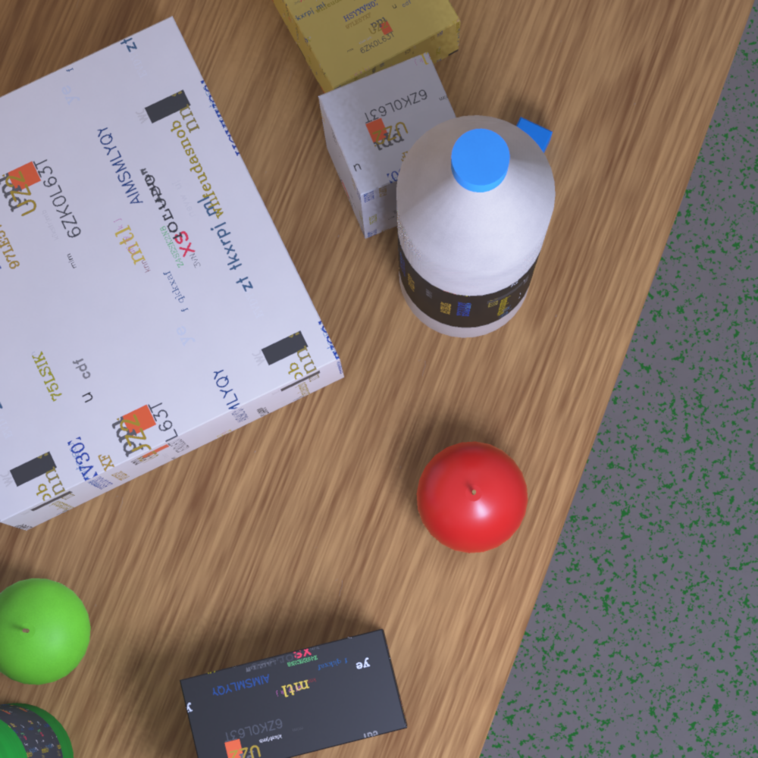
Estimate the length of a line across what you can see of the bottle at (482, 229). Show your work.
Actual span: about 8.6 cm
Opposite edges: (396, 203), (540, 248)
Span in the image = sqrt((540 - 396)^2 + (248 - 203)^2) = 151 px
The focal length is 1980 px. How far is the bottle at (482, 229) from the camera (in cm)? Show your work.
Distance = focal length * actual span / span in the image = 1980 * 8.6 / 151 = 112.8 cm
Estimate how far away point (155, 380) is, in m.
1.231
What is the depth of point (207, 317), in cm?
123.6
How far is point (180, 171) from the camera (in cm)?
124.9
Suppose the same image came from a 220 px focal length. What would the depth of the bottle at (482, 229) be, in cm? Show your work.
Distance = focal length * actual span / span in the image = 220 * 8.6 / 151 = 12.5 cm
